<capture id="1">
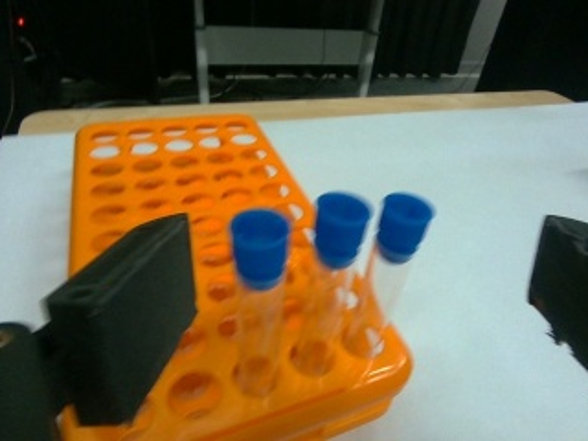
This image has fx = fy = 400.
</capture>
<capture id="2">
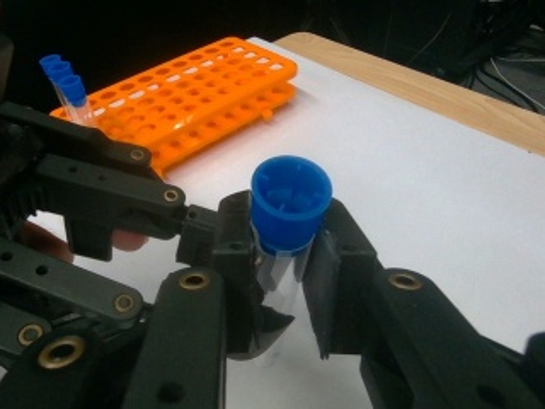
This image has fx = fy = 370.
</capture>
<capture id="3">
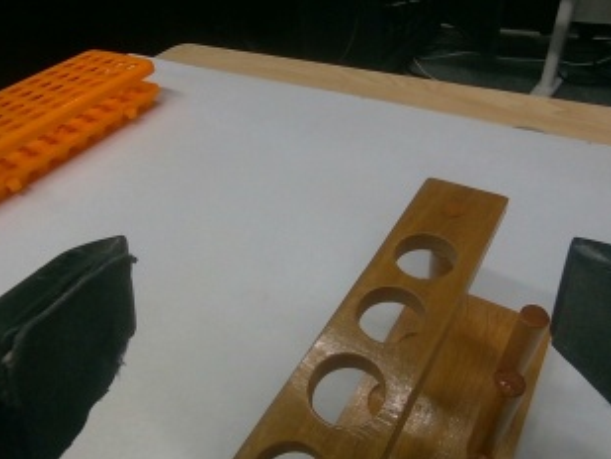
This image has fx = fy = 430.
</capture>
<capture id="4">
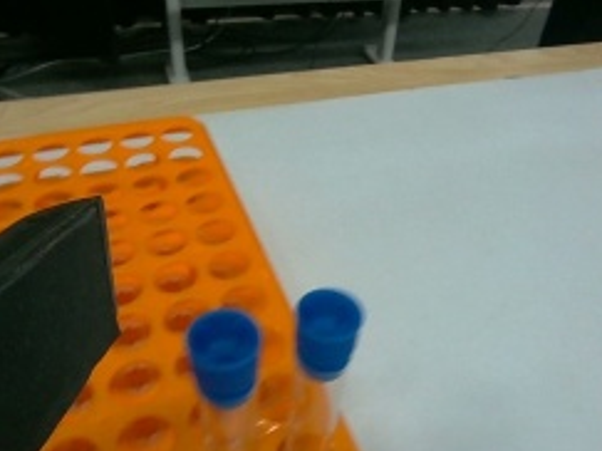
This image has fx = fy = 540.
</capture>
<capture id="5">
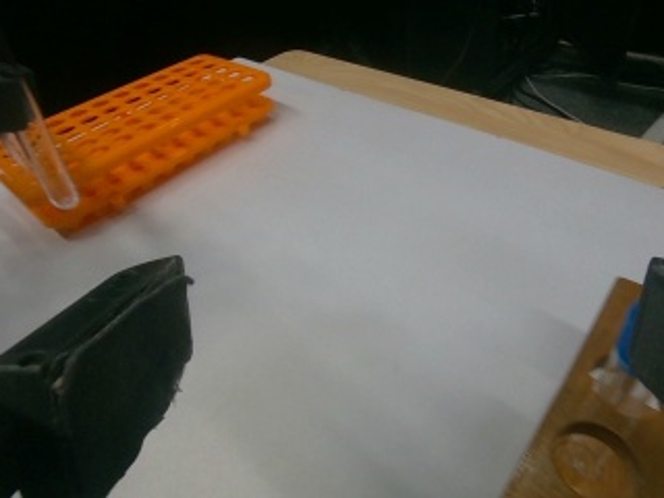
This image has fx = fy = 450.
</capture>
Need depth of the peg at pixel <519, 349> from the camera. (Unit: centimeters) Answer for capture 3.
approximately 15.8 centimetres
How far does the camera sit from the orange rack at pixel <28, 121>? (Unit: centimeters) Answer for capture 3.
approximately 38.9 centimetres
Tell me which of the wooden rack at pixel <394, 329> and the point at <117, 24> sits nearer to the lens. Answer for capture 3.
the wooden rack at pixel <394, 329>
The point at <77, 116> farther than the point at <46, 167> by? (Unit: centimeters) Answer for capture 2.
approximately 16.3 centimetres
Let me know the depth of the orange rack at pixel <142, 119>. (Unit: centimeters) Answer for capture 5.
approximately 41.6 centimetres
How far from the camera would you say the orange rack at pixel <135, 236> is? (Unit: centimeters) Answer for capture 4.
approximately 24.7 centimetres
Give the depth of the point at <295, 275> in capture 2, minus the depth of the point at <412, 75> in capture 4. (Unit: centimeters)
-45.6 centimetres
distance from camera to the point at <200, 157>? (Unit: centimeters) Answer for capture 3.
approximately 39.2 centimetres
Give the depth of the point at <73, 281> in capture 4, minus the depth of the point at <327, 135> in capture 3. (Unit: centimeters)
-31.3 centimetres
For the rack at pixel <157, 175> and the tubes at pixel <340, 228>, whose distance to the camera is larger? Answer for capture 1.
the rack
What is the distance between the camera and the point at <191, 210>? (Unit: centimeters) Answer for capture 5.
approximately 38.3 centimetres
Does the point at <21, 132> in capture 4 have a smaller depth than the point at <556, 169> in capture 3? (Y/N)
N
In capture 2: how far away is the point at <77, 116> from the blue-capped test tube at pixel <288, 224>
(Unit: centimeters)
approximately 26.3 centimetres
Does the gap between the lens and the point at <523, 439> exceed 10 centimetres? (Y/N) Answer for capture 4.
Y
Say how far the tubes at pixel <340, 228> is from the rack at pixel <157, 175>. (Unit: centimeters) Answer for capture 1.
approximately 16.9 centimetres
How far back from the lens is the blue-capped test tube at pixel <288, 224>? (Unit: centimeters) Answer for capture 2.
approximately 7.9 centimetres
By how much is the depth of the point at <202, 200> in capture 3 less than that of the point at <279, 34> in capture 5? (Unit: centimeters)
111.1 centimetres
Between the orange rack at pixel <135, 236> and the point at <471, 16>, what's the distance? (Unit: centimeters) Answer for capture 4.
approximately 253.3 centimetres
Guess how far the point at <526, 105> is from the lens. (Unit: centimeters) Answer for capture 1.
approximately 60.6 centimetres
